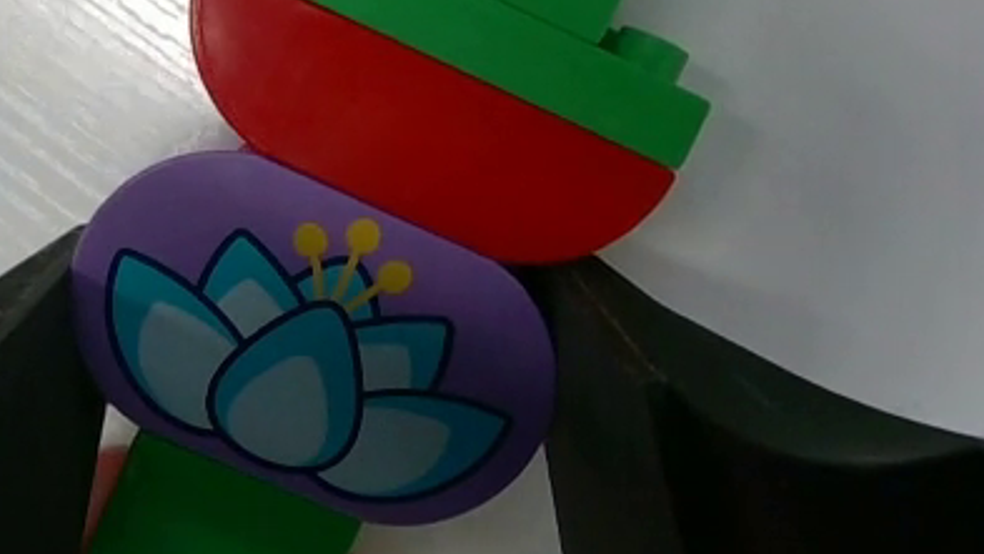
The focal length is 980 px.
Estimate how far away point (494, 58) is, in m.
0.116
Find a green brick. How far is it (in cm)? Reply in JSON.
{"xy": [249, 550], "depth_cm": 13.4}
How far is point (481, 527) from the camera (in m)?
0.157
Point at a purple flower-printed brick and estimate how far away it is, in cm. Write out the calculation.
Location: (276, 324)
Edge pixels: (81, 239), (539, 442)
Apparent size = sqrt((539 - 81)**2 + (442 - 239)**2) = 501 px
Physical size ~ 6.3 cm
Distance = focal length * physical size / apparent size = 980 * 6.3 / 501 = 12.3 cm
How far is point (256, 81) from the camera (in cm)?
11.6
